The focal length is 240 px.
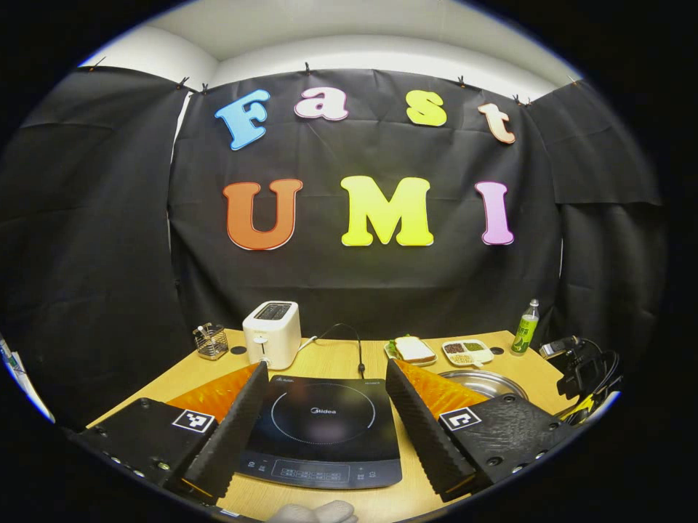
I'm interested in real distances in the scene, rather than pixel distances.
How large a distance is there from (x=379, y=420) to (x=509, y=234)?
89.1 cm

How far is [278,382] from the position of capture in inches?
16.84

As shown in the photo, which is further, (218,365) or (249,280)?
(249,280)

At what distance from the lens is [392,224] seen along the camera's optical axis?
2.628ft

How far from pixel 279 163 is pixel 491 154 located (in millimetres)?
874

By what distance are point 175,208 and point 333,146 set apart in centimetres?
67.4

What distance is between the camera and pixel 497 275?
81.4 cm

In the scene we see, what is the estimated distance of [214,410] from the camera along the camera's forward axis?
72 millimetres

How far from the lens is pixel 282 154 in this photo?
0.752 meters

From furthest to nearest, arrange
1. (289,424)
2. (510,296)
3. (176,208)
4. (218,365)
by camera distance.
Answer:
(510,296) → (176,208) → (218,365) → (289,424)

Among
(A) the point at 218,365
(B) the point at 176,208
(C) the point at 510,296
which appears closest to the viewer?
(A) the point at 218,365

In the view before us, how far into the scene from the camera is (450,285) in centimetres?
82.0

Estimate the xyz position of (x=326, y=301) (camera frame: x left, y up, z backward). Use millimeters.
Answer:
(81, -164, -819)

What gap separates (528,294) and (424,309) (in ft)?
1.785

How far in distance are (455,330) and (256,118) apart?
1.270m

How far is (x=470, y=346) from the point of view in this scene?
0.640 meters

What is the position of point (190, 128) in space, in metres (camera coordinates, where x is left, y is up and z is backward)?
(0.674, 0.671, -0.672)

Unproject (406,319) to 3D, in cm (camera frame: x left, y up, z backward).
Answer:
(-22.0, -24.8, -83.2)

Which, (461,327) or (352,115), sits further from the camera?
(461,327)

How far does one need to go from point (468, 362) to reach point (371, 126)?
971 mm

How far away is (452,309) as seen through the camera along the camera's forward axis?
2.727ft

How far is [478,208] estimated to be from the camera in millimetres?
788

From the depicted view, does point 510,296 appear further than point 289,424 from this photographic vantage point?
Yes
